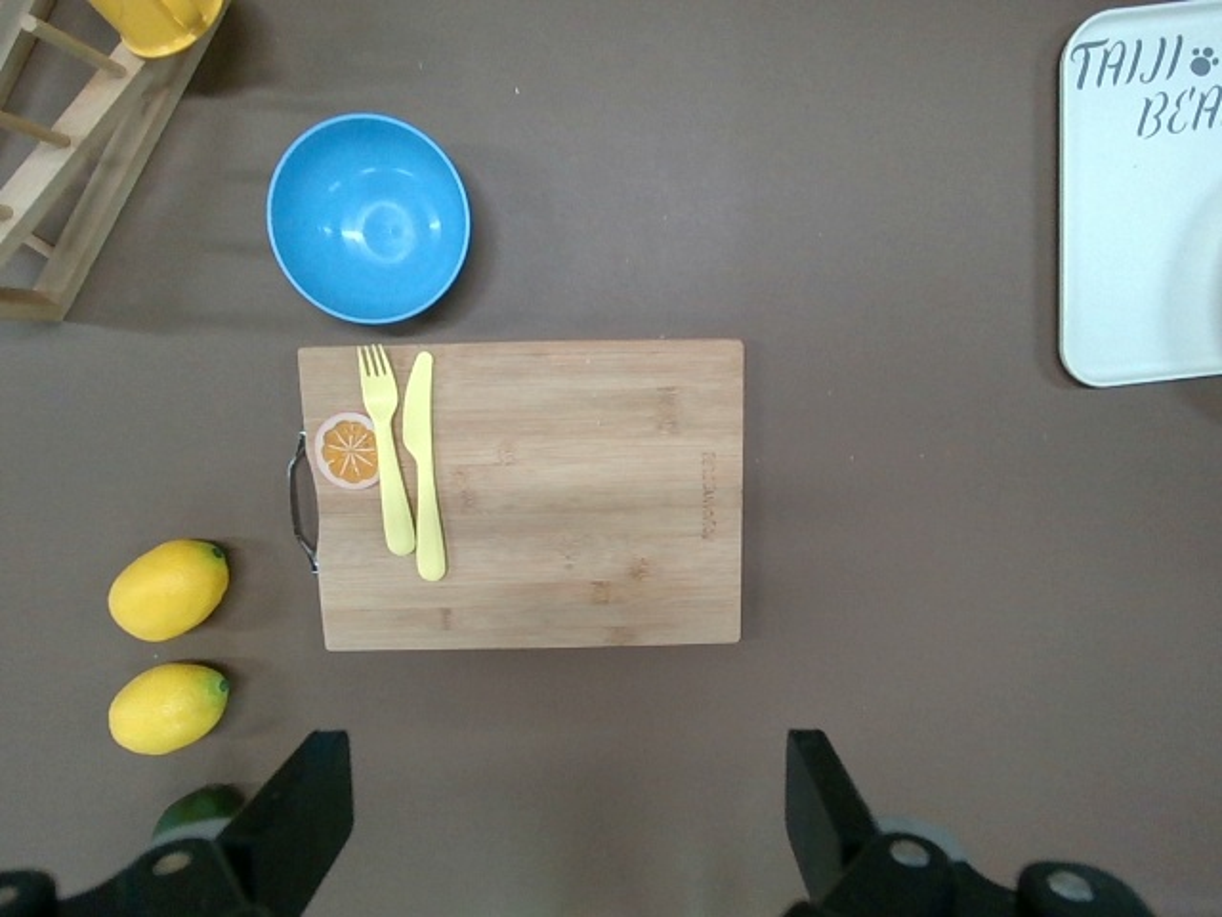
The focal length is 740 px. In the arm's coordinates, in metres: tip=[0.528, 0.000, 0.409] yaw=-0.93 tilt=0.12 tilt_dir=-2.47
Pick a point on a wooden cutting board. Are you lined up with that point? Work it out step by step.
Wooden cutting board: at (592, 453)
Going straight down, the gripper lands at: (601, 441)
Error right in the picture ≈ -0.007 m
Error up in the picture ≈ -0.009 m
Picture right, in the arm's axes = (cos(yaw), sin(yaw)) = (cos(-0.93), sin(-0.93)) = (0.598, -0.802)
Picture up, in the arm's axes = (-sin(yaw), cos(yaw)) = (0.802, 0.598)
Move = error right * picture right + error up * picture up = -0.007 * (0.598, -0.802) + (-0.009) * (0.802, 0.598) = (-0.011, 0.000) m
Goal = tip + move = (0.528, 0.000) + (-0.011, 0.000) = (0.517, 0.000) m
Length of the move = sqrt((-0.011)^2 + 0.000^2) = 0.011 m
Lined up (within 0.02 m)? 0.011 < 0.02, so yes
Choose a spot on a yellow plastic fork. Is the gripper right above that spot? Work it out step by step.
Yellow plastic fork: at (379, 390)
Going straight down, the gripper lands at: (601, 441)
Error right in the picture ≈ -0.162 m
Error up in the picture ≈ 0.042 m
Picture right, in the arm's axes = (cos(yaw), sin(yaw)) = (cos(-0.93), sin(-0.93)) = (0.598, -0.802)
Picture up, in the arm's axes = (-sin(yaw), cos(yaw)) = (0.802, 0.598)
Move = error right * picture right + error up * picture up = -0.162 * (0.598, -0.802) + 0.042 * (0.802, 0.598) = (-0.063, 0.155) m
Goal = tip + move = (0.528, 0.000) + (-0.063, 0.155) = (0.465, 0.155) m
Length of the move = sqrt((-0.063)^2 + 0.155^2) = 0.167 m
Lined up (within 0.02 m)? 0.167 >= 0.02, so no
